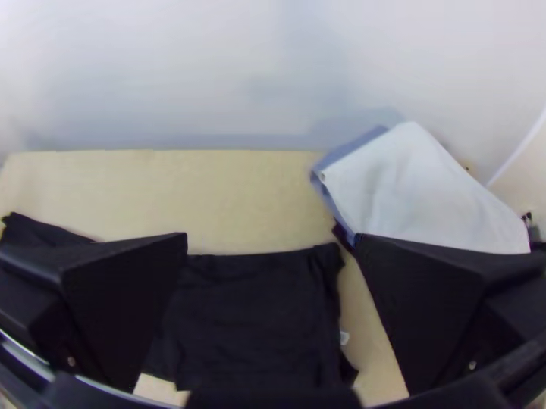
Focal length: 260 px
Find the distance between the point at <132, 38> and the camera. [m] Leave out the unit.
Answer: 0.312
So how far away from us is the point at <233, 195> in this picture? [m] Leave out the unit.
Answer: 0.385
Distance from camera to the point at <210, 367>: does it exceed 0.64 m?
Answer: no
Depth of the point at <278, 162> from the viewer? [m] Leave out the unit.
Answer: 0.410
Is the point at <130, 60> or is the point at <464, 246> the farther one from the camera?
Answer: point at <130, 60>
